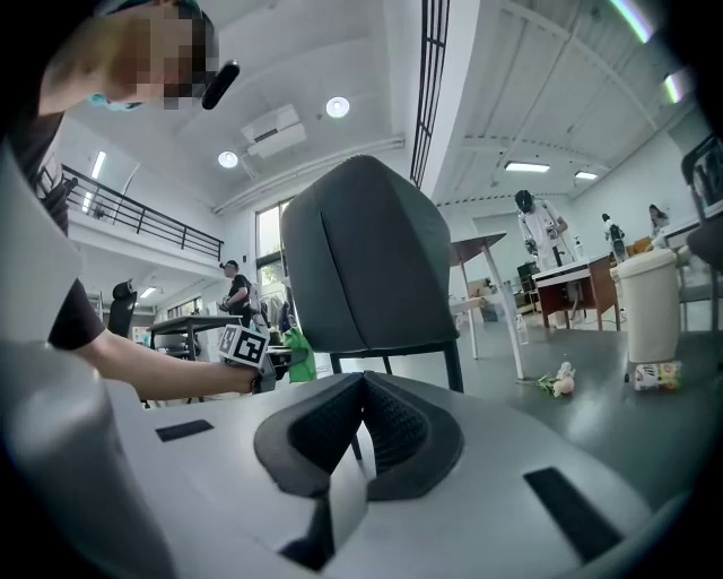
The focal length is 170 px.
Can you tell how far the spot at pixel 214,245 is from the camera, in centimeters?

Maybe 407.2 cm.

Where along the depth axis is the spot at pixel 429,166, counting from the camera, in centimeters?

I'd estimate 249.8 cm.

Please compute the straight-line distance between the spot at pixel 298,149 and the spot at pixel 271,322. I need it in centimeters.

Around 475.1 cm.

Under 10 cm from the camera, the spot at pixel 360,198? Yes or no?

No.

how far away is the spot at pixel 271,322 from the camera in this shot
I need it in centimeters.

378.8 cm or so.

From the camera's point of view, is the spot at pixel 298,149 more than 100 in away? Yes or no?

Yes.

